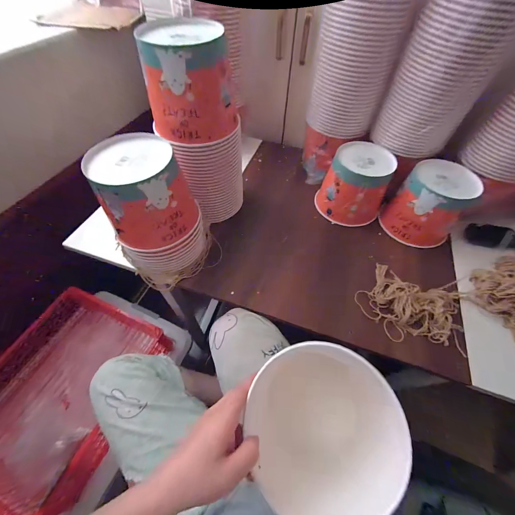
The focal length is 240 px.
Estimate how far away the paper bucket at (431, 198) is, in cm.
54.0
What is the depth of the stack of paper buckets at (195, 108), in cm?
47.9
